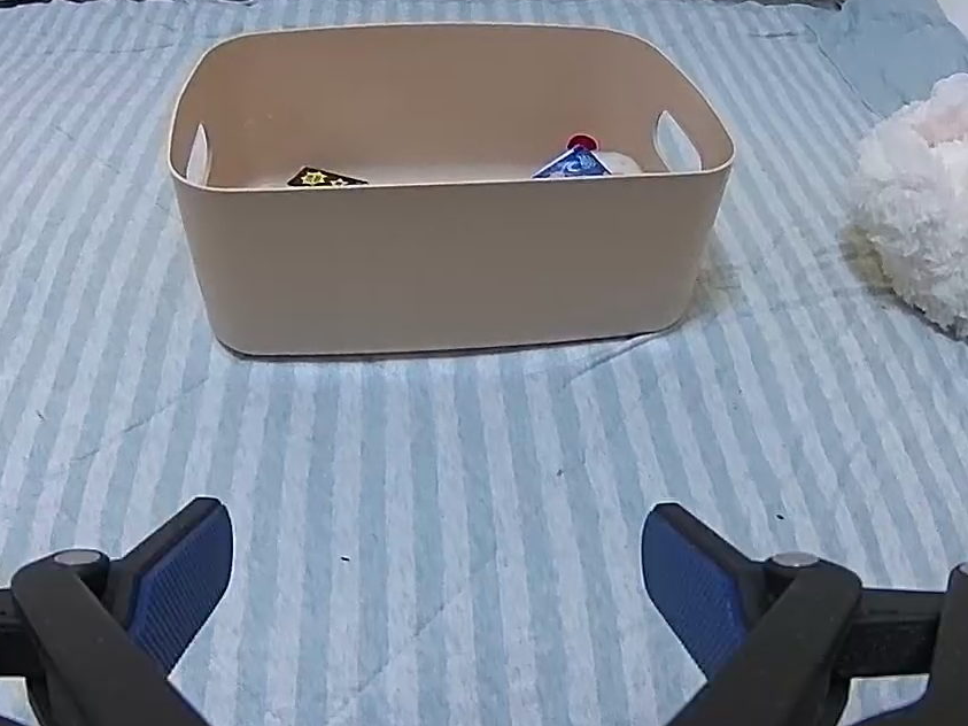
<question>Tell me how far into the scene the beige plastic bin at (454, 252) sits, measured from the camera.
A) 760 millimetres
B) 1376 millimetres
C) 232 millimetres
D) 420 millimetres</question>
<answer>D</answer>
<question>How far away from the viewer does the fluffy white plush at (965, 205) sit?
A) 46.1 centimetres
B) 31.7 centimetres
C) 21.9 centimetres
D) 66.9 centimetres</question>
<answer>A</answer>
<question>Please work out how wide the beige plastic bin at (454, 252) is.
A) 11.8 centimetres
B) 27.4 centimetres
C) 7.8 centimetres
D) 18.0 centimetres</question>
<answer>B</answer>
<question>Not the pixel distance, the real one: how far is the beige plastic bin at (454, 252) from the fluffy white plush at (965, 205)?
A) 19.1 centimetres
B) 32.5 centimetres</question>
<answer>B</answer>
